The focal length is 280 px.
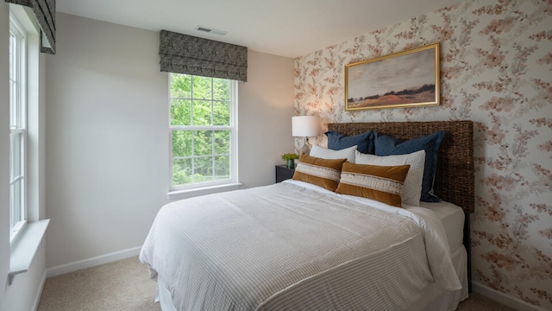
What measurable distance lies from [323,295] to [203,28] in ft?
8.96

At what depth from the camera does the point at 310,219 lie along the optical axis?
1.79 meters

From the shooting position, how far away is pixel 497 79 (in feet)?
7.02

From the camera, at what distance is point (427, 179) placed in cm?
226

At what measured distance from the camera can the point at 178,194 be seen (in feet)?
10.3

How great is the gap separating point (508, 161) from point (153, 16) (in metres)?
3.22

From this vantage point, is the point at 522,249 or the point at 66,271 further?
the point at 66,271

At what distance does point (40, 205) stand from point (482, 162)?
11.8 feet

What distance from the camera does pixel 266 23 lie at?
276 cm

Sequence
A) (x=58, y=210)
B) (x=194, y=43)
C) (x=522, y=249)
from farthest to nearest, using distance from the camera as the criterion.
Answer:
(x=194, y=43) → (x=58, y=210) → (x=522, y=249)

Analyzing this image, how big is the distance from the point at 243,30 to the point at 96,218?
2400 mm

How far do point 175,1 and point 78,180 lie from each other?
1840mm

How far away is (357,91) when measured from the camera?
3172 mm

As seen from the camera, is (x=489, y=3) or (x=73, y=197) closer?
(x=489, y=3)

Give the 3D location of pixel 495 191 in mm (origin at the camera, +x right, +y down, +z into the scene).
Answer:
(1721, 281, 2189)

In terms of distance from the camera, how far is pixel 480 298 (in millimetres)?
2207

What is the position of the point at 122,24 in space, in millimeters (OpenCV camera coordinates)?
(-1522, -1291, 2760)

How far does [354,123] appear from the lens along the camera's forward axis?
316 centimetres

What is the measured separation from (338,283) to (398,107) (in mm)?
2109

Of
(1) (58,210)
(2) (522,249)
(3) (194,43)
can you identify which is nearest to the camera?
(2) (522,249)

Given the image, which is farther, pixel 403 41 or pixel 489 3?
pixel 403 41

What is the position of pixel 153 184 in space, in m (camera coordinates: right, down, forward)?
(-1.32, 0.31, 3.00)

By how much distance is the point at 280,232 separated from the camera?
1.57m
